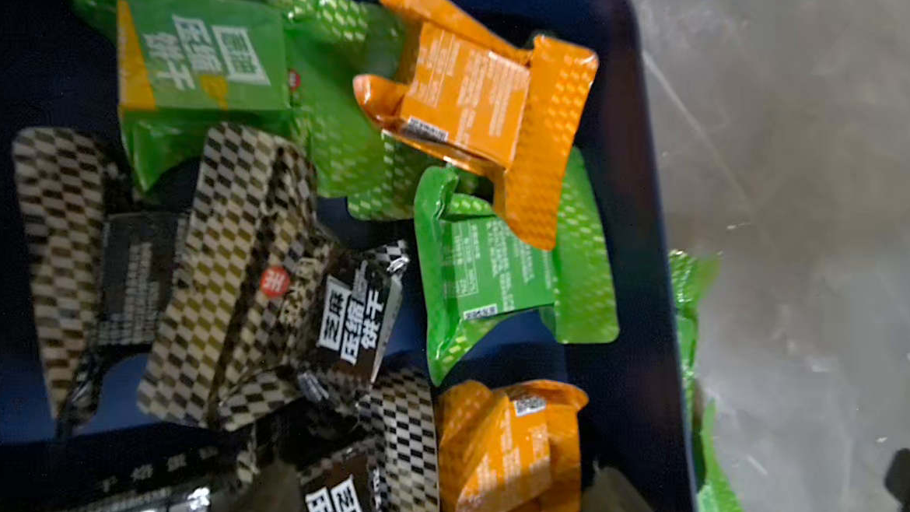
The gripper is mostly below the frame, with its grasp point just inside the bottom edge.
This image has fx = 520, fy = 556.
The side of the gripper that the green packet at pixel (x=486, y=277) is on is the right.
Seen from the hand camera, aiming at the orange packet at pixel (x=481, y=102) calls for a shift up.
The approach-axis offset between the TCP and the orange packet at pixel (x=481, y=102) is four inches.
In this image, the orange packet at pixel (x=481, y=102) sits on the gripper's right.
